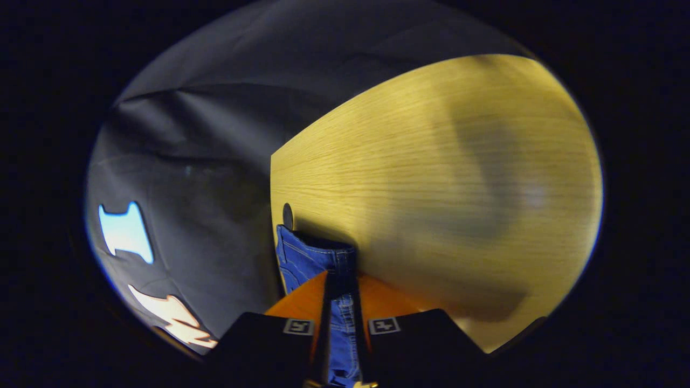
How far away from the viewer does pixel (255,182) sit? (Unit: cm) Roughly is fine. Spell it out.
Forty-four centimetres
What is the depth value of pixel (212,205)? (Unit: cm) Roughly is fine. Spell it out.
Thirty-six centimetres
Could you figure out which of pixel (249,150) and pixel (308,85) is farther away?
Pixel (308,85)
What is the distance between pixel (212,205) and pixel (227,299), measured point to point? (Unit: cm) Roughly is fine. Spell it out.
Thirty-two centimetres
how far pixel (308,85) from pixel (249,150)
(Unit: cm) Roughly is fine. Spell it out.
Thirty-six centimetres
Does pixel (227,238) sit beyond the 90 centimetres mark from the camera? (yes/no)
No
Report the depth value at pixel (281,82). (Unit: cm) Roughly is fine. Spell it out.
Forty-seven centimetres
